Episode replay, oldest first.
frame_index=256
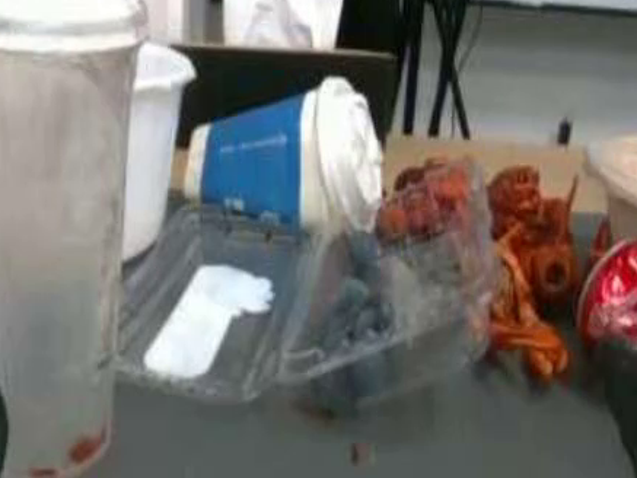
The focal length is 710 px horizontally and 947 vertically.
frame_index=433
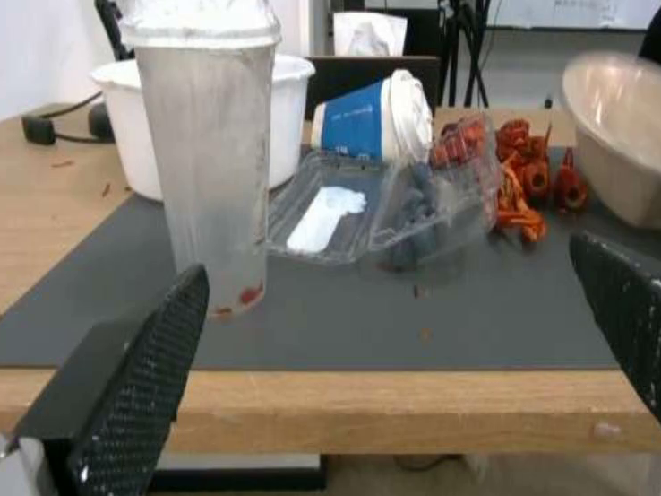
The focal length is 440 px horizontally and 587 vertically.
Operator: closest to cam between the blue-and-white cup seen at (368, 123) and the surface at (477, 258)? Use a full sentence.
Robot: Looking at the blue-and-white cup seen at (368, 123) and the surface at (477, 258), what sits nearer the lens is the surface at (477, 258).
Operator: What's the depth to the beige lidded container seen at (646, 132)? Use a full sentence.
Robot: The camera is separated from the beige lidded container seen at (646, 132) by 42.3 cm.
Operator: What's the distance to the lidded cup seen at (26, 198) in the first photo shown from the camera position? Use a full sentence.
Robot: The lidded cup seen at (26, 198) in the first photo shown has a depth from the camera of 23.3 cm.
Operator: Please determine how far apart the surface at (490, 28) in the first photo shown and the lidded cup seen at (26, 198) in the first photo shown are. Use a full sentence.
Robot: The vector from the surface at (490, 28) in the first photo shown to the lidded cup seen at (26, 198) in the first photo shown has a length of 283.4 cm.
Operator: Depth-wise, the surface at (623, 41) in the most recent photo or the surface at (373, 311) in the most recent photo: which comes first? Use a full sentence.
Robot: Between the surface at (373, 311) in the most recent photo and the surface at (623, 41) in the most recent photo, the nearer to the camera turns out to be the surface at (373, 311) in the most recent photo.
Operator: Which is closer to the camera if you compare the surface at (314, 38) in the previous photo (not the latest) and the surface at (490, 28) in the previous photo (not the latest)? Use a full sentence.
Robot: Between the surface at (314, 38) in the previous photo (not the latest) and the surface at (490, 28) in the previous photo (not the latest), the one more in the foreground is the surface at (314, 38) in the previous photo (not the latest).
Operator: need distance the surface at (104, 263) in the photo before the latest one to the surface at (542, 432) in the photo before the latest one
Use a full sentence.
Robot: The distance separating the surface at (104, 263) in the photo before the latest one and the surface at (542, 432) in the photo before the latest one is roughly 20.6 cm.
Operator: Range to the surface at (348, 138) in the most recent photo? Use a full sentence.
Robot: The distance from the camera to the surface at (348, 138) in the most recent photo is 51.1 cm.
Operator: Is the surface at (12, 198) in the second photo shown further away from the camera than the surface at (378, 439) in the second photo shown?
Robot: yes
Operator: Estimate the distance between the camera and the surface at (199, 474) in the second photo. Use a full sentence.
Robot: The camera is separated from the surface at (199, 474) in the second photo by 116.2 cm.
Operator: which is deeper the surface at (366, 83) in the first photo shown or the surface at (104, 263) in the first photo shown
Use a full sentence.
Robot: Of the surface at (366, 83) in the first photo shown and the surface at (104, 263) in the first photo shown, the one sitting further away is the surface at (366, 83) in the first photo shown.
